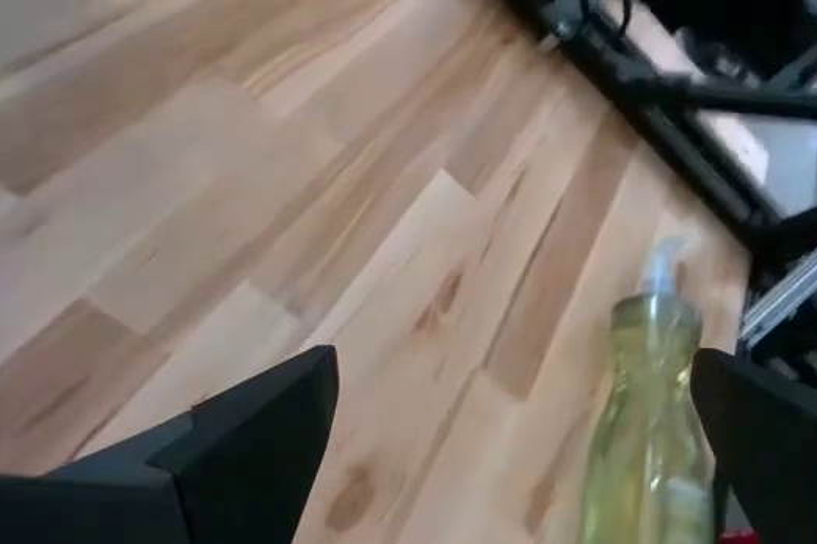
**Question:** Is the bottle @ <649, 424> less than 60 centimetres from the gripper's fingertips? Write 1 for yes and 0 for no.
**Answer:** 1

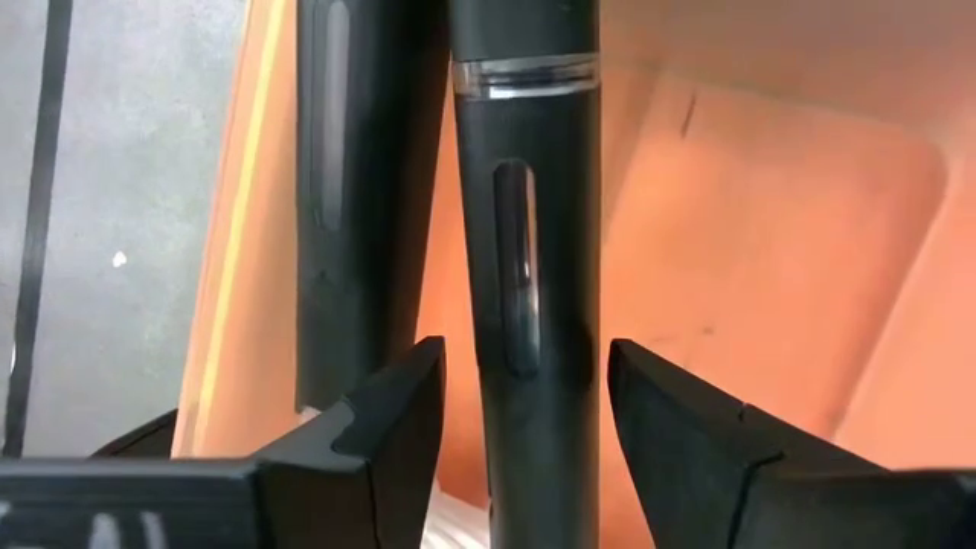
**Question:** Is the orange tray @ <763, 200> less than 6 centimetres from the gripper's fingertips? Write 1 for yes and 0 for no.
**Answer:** 0

